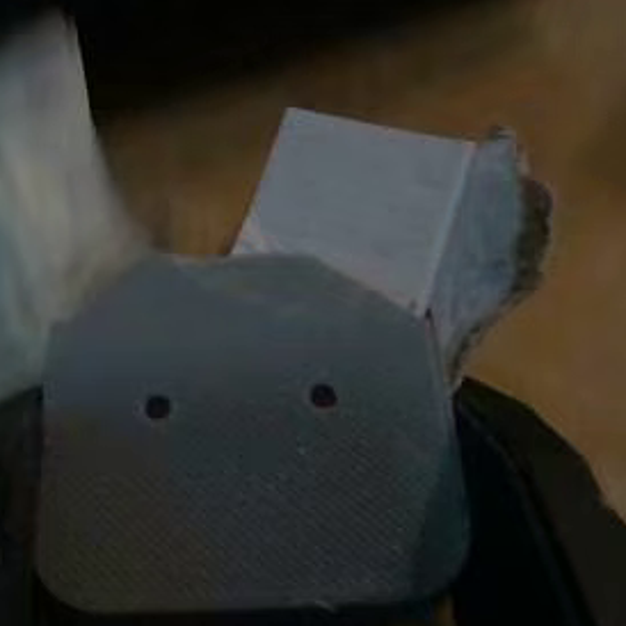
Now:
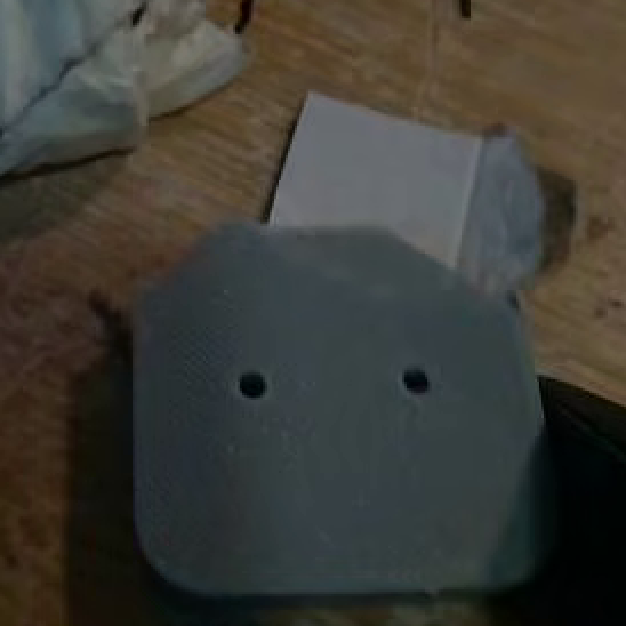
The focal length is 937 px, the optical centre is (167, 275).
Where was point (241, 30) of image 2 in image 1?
hidden
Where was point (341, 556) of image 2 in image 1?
moved
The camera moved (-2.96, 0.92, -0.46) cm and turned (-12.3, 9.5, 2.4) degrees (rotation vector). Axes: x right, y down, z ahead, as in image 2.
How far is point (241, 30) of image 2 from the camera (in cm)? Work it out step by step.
Same point in image 1: hidden, so can't triangulate
Depth ~ 15.0 cm
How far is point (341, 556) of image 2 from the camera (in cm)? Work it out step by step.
Same point in image 1: it moved, so can't triangulate
Depth ~ 8.9 cm
